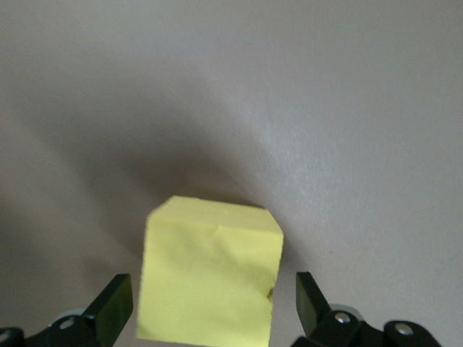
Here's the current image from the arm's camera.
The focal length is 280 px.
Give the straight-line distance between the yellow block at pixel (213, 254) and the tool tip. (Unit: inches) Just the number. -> 2.0
